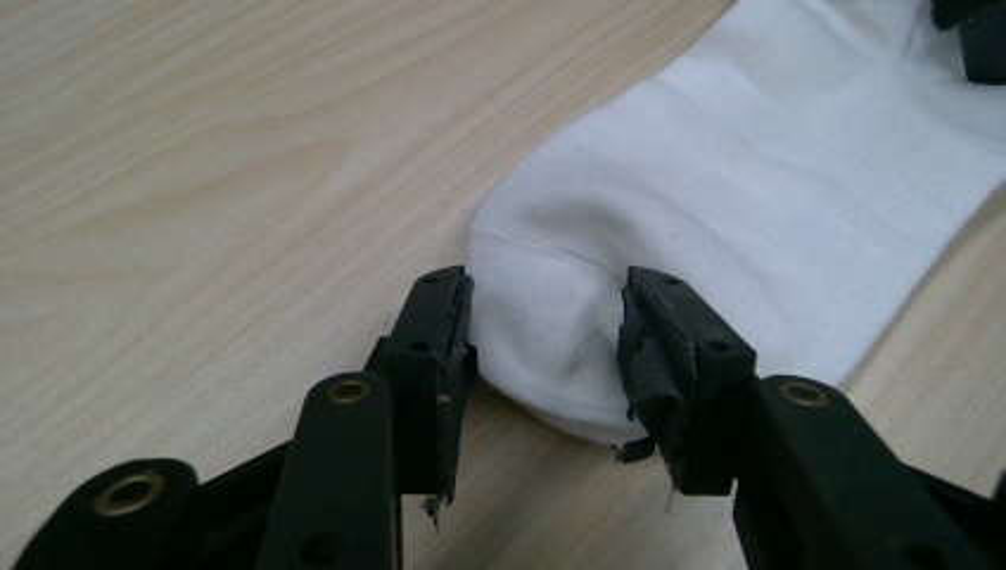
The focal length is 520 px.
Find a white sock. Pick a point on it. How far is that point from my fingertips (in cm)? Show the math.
Where the fingertips would meet: pixel (547, 319), depth ≈ 11.4 cm
White sock: pixel (781, 174), depth ≈ 12.2 cm
Ahead = object depth − fingertip depth = 12.2 − 11.4 = 0.8 cm
Right of the fingertips ≈ 5.7 cm
Down from the fingertips ≈ -3.4 cm
Total distance = √(ahead² + right² + down²) = √(0.8² + 5.7² + (-3.4)²) = 6.7 cm
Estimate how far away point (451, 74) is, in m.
0.15
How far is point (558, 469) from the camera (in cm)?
10.4
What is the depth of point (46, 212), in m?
0.13
